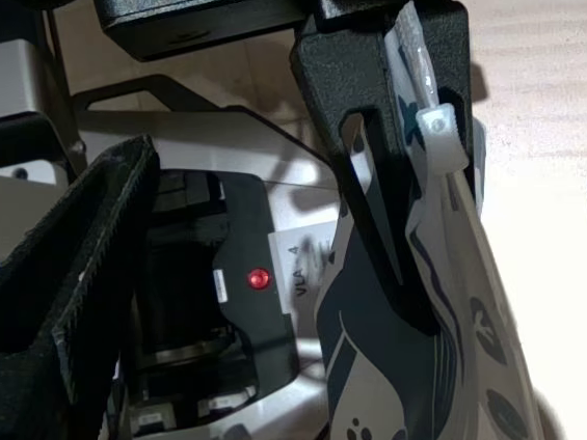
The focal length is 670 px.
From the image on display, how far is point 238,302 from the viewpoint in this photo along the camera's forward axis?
888 millimetres

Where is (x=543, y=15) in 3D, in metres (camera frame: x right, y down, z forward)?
(0.121, -0.099, 0.313)

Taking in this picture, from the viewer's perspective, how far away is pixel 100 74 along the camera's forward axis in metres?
1.23

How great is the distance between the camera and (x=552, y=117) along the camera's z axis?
0.31 metres

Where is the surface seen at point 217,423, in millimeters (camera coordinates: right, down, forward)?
(-95, 259, 874)

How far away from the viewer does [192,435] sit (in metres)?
0.88

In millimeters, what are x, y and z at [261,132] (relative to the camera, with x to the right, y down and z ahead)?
(-41, -120, 897)

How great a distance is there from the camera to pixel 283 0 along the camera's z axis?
16.4 cm

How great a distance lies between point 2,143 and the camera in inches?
18.74

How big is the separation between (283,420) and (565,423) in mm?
592

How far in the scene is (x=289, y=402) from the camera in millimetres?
854

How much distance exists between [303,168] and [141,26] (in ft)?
2.35

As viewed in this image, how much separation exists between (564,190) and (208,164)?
25.38 inches

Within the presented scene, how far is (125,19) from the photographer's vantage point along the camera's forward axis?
16.1cm

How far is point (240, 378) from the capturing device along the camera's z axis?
95.7 cm

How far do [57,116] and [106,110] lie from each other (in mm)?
491

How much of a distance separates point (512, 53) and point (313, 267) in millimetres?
570
